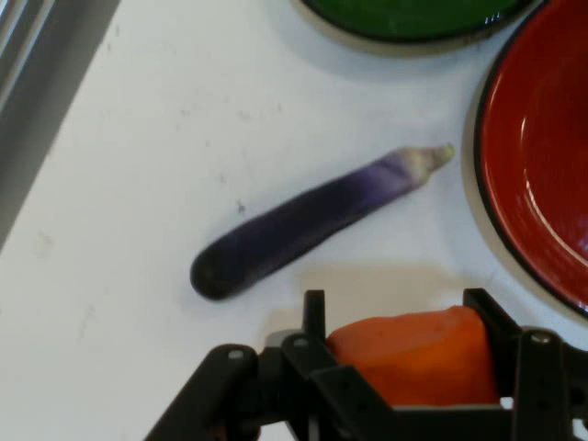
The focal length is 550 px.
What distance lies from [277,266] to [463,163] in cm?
14.8

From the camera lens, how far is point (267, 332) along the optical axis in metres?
0.41

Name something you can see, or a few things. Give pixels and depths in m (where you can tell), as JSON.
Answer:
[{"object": "eggplant", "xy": [303, 225], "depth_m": 0.375}, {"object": "orange chunk", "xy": [413, 354]}]

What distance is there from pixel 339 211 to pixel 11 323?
30.6 cm

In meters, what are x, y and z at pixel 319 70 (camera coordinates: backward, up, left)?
(-0.424, 0.114, -0.019)

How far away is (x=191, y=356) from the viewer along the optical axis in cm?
42.7

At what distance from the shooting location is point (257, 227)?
382 millimetres

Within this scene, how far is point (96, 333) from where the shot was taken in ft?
1.49

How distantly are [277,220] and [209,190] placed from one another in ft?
0.28

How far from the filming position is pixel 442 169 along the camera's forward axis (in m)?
0.39

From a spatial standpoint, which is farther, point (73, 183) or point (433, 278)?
point (73, 183)

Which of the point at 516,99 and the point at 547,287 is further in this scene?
the point at 516,99

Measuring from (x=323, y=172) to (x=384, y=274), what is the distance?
0.09m

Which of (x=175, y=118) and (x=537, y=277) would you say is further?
(x=175, y=118)

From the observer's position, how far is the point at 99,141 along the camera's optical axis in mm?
474

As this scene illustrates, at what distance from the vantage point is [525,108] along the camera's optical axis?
361mm

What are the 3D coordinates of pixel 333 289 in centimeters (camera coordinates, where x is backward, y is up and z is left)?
(-40.1, -5.1, -2.8)

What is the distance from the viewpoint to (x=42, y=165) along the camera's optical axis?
19.23 inches
